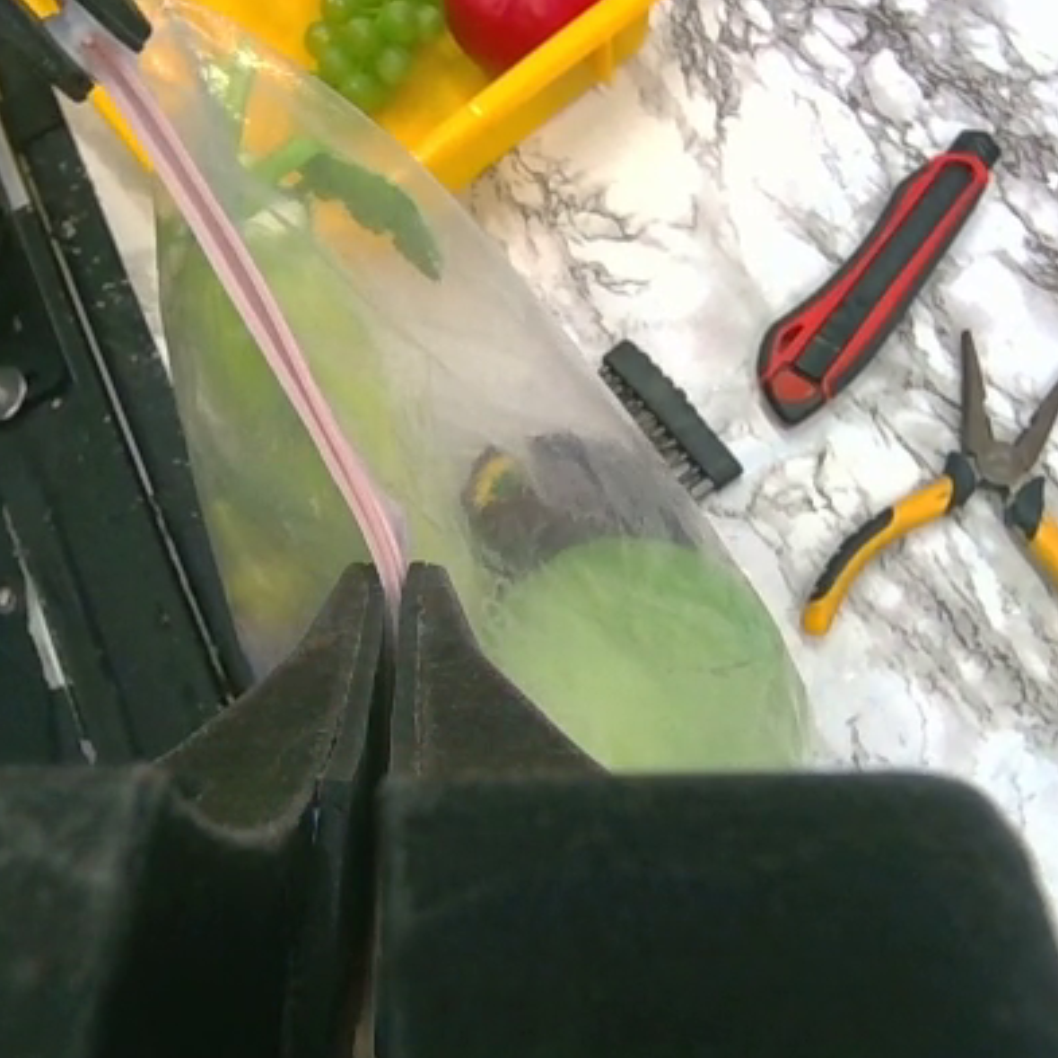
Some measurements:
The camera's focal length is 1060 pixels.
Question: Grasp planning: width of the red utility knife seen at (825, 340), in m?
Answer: 0.032 meters

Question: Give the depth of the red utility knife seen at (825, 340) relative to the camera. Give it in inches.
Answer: 17.3 inches

